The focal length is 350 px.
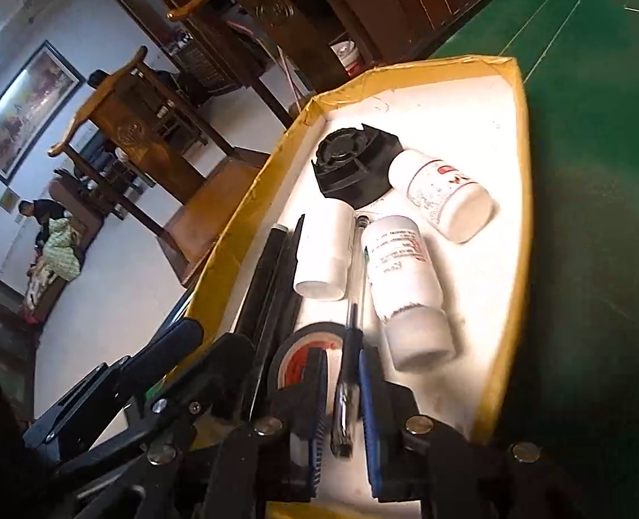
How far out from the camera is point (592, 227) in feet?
0.482

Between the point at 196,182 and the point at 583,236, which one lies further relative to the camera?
the point at 196,182

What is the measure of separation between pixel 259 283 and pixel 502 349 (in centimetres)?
16.0

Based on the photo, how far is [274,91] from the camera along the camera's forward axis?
2.794 meters

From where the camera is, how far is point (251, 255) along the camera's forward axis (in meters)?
0.253

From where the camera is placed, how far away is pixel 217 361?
13.8cm

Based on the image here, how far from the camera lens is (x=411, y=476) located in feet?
0.223

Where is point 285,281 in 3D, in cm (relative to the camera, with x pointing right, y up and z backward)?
(-2.1, -1.4, -21.7)

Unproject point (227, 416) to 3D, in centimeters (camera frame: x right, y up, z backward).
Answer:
(-5.5, -9.1, -18.4)

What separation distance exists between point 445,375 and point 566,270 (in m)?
0.083

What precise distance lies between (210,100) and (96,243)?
2.192m

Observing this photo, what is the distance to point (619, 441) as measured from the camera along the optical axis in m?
0.091

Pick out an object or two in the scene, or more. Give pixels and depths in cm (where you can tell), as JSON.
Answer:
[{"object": "black tape roll", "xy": [289, 355], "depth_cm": 18.9}, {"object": "clear pen", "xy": [352, 338]}]

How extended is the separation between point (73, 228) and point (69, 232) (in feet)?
0.372

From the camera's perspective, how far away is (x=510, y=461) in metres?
0.062

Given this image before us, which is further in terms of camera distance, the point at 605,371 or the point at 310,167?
the point at 310,167

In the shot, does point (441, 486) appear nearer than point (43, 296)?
Yes

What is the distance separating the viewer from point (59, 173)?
3.319m
